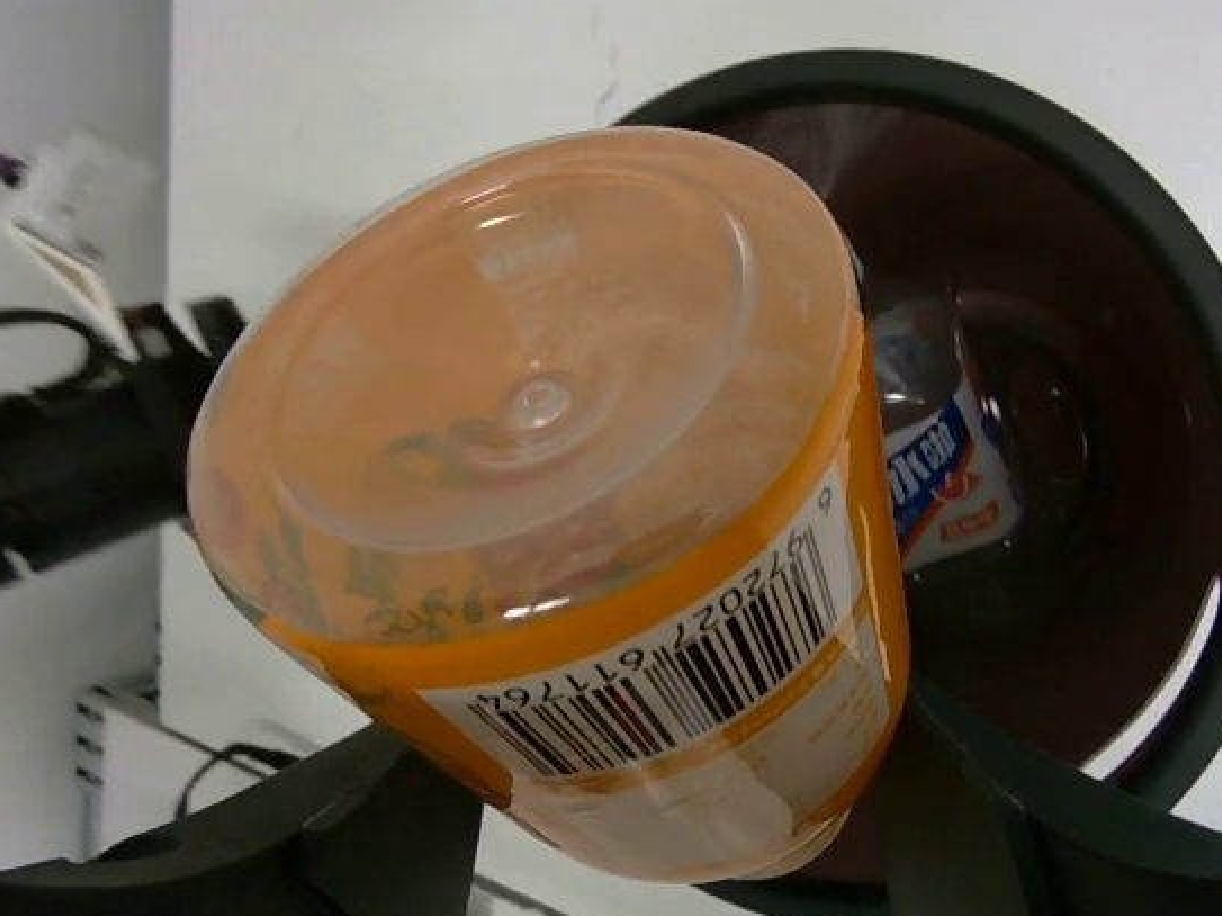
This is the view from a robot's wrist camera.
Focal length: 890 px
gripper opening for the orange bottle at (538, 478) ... 69 millimeters
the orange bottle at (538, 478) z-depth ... 83 millimeters
